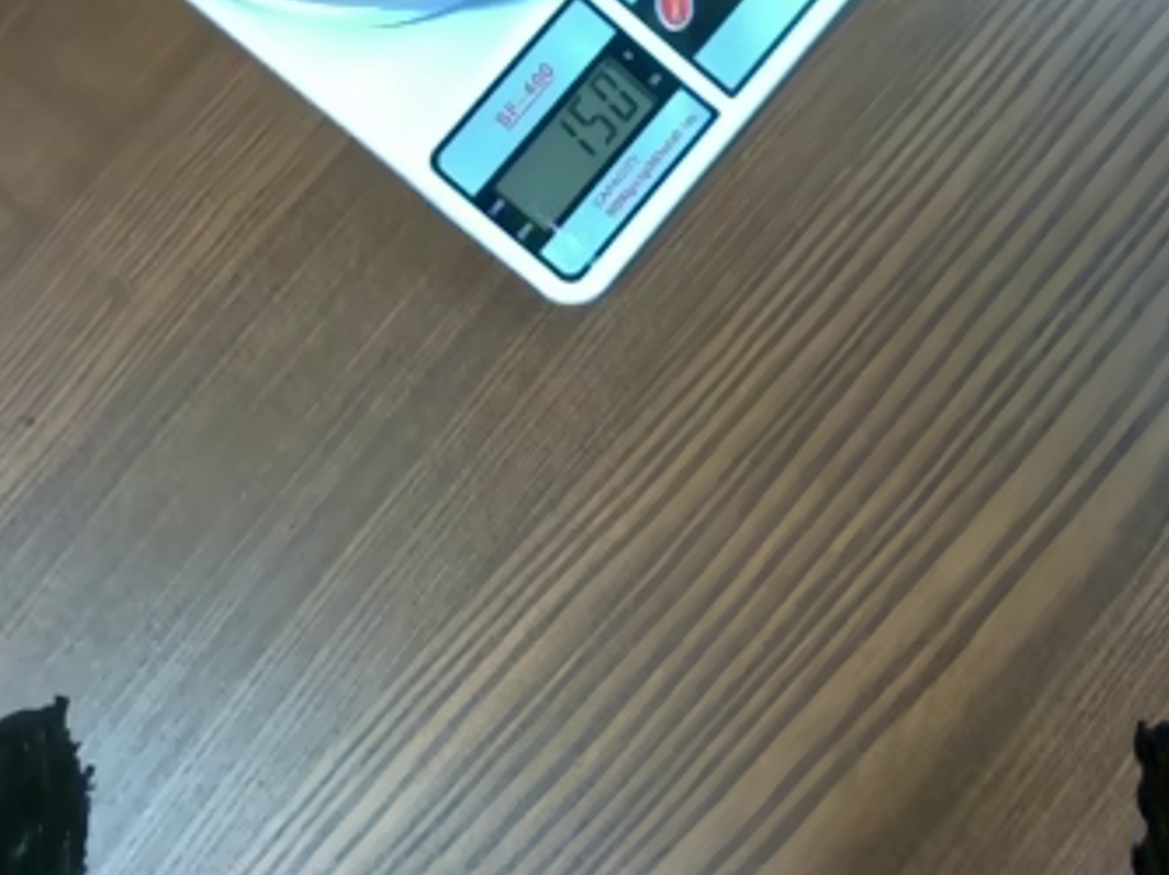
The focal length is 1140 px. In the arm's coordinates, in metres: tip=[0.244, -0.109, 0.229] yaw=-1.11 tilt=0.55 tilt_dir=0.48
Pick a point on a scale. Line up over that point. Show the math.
Scale: at (551, 99)
Going straight down, the gripper lands at: (641, 571)
Offset right in the image: about -0.027 m
Offset up in the image: about 0.135 m
Image right, in the arm's axes = (cos(yaw), sin(yaw)) = (cos(-1.11), sin(-1.11)) = (0.445, -0.896)
Image up, in the arm's axes = (-sin(yaw), cos(yaw)) = (0.896, 0.445)
Move = offset right * image right + offset up * image up = -0.027 * (0.445, -0.896) + 0.135 * (0.896, 0.445) = (0.109, 0.084) m
Goal = tip + move = (0.244, -0.109) + (0.109, 0.084) = (0.353, -0.025) m
Length of the move = sqrt(0.109^2 + 0.084^2) = 0.138 m
Lined up already (within 0.02 m)? 0.138 >= 0.02, so no
